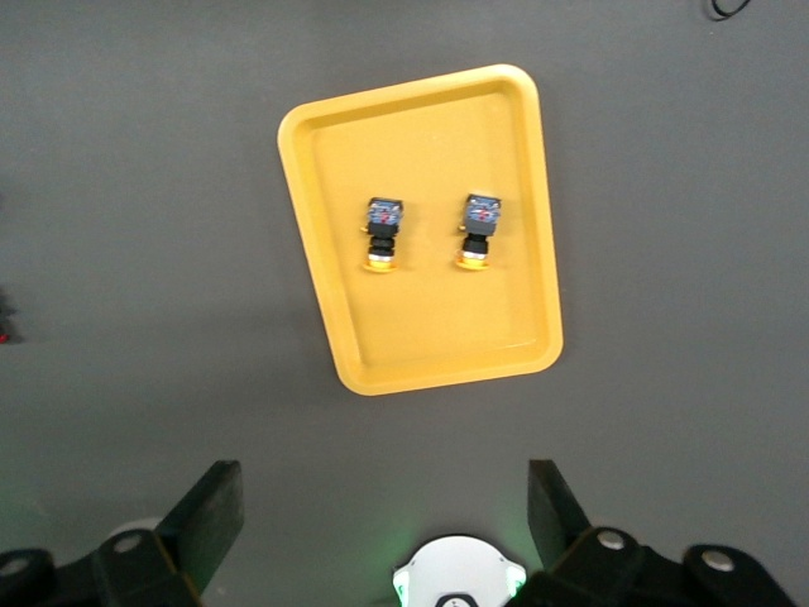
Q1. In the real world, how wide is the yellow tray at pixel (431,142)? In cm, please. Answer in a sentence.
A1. The physical width of the yellow tray at pixel (431,142) comes out to 26.5 centimeters.

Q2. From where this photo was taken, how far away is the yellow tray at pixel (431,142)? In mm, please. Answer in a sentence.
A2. Seen from the camera, the yellow tray at pixel (431,142) lies at a depth of 522 millimeters.

